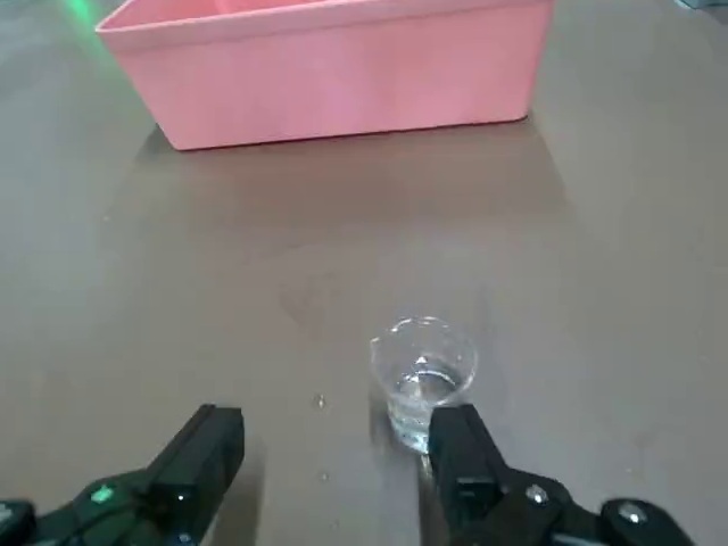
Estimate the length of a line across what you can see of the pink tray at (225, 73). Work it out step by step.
Real size: about 29.8 cm
Opposite edges: (127, 74), (535, 74)
Apparent size = 535 - 127 = 408 px
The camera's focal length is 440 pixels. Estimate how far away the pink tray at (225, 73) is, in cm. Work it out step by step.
Depth = focal length * real size / apparent size = 440 * 29.8 / 408 = 32.1 cm
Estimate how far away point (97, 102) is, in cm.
47.3
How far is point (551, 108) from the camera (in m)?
0.354
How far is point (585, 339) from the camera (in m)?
0.213
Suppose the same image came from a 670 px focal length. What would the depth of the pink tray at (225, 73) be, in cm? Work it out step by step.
Depth = focal length * real size / apparent size = 670 * 29.8 / 408 = 48.9 cm
